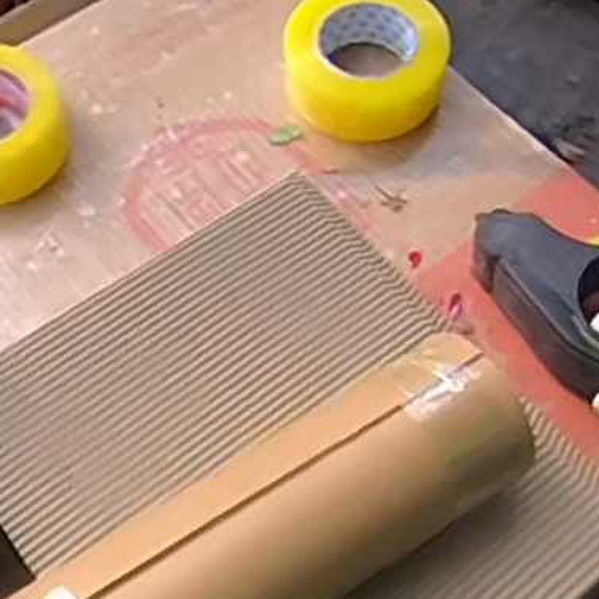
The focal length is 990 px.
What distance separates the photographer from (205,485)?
61.6 cm

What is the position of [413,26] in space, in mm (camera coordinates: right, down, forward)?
(92, -220, 801)

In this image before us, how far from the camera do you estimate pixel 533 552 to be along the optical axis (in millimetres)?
620

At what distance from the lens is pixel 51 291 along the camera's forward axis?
730 mm

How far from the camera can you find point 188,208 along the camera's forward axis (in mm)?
774

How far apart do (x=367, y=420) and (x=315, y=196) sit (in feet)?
0.772

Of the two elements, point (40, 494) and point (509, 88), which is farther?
point (509, 88)

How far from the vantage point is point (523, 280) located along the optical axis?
0.671 m

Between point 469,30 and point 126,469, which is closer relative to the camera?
point 126,469

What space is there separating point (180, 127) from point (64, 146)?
0.312ft

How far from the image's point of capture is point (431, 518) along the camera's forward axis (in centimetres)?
55.9

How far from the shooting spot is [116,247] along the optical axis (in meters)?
0.755

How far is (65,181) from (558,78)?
756mm

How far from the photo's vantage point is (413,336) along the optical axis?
681 mm

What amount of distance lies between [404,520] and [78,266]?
1.062 feet

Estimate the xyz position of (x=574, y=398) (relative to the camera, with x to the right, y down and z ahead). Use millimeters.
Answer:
(189, 68, 685)

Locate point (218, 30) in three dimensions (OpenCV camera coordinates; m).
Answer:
(-0.070, -0.232, 0.858)

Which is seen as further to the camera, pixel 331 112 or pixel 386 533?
pixel 331 112

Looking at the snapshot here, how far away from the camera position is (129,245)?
2.487 ft

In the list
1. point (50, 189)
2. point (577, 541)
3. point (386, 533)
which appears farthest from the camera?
point (50, 189)

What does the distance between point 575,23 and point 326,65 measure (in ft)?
2.132

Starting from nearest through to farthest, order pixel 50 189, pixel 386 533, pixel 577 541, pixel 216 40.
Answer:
pixel 386 533 → pixel 577 541 → pixel 50 189 → pixel 216 40

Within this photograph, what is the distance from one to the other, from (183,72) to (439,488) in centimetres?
44.8
